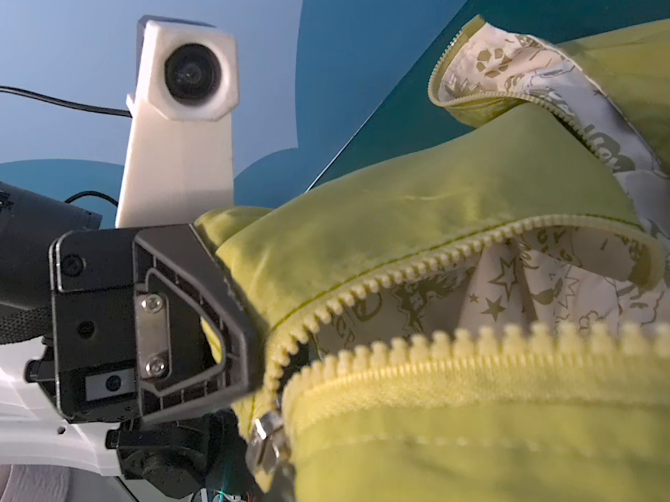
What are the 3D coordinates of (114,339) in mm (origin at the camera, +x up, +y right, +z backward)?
(-30, -82, -172)

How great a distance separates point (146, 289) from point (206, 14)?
477mm

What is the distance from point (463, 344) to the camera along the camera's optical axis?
6.5cm

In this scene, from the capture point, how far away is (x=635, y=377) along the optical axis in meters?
0.056

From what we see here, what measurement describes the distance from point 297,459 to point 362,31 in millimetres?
599

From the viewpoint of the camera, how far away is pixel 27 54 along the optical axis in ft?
1.603

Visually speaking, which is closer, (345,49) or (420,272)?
(420,272)

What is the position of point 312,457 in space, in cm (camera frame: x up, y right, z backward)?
(-2.8, -0.4, -7.3)

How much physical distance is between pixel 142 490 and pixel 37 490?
20.4cm

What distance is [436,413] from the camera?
0.065 meters

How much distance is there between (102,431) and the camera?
1.133 ft

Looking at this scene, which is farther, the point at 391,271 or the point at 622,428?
the point at 391,271

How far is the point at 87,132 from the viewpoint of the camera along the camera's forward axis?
0.553 m

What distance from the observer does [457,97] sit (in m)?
0.384

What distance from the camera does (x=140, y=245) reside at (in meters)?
0.154

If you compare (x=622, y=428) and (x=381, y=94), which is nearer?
(x=622, y=428)

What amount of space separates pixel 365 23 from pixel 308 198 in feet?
1.679

